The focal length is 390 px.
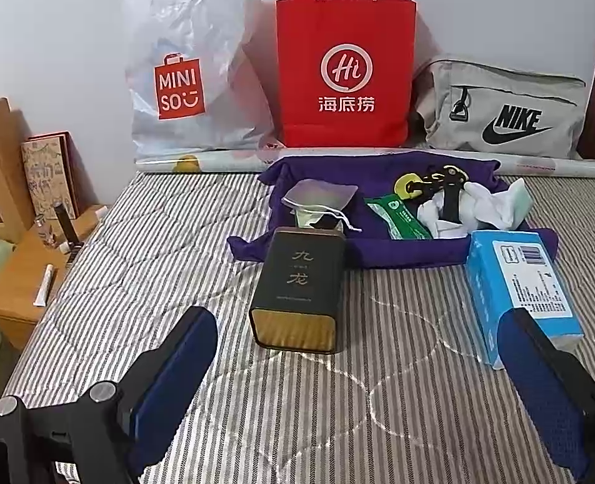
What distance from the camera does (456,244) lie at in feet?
1.395

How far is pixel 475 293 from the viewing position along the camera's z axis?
0.393 metres

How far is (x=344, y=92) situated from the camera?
60.8 cm

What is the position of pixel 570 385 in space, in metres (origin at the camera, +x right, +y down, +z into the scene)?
(0.059, 0.034, 0.065)

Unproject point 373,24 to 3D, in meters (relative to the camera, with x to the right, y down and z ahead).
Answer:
(0.111, -0.345, 0.530)

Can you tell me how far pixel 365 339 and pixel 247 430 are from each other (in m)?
0.150

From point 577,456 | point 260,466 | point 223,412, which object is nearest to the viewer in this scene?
point 577,456

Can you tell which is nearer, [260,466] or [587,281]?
[260,466]

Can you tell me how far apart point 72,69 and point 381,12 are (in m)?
0.674

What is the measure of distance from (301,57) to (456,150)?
12.03 inches

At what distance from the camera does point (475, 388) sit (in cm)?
31.8

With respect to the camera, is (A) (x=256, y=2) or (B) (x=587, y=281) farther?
(A) (x=256, y=2)

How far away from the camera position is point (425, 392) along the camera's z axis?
1.062 feet

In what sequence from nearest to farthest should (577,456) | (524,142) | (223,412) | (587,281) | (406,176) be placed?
(577,456), (223,412), (587,281), (406,176), (524,142)

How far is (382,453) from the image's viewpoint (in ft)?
0.932

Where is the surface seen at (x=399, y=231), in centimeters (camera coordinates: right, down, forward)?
(13.0, -1.3, 48.2)

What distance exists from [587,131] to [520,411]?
0.763m

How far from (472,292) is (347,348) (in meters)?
0.163

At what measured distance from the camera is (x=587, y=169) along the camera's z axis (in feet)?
1.865

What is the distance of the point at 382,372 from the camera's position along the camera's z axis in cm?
34.7

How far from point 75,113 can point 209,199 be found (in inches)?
19.29

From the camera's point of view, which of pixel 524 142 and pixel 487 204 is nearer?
pixel 487 204

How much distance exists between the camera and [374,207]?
52.4 centimetres
